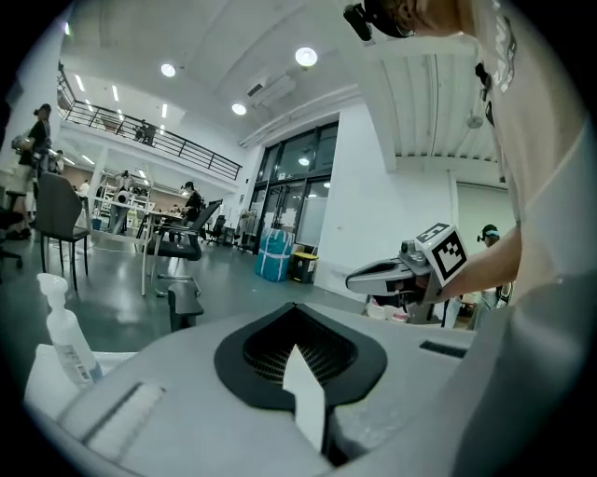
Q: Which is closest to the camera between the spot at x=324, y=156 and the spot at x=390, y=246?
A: the spot at x=390, y=246
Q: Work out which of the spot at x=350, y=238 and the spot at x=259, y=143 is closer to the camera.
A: the spot at x=350, y=238
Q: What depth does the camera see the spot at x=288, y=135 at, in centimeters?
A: 454 cm
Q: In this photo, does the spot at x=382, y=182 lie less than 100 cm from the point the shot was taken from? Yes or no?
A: no
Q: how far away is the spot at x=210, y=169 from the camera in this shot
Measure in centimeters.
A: 489 cm
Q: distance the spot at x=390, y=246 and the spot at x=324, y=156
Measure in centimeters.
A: 309 cm
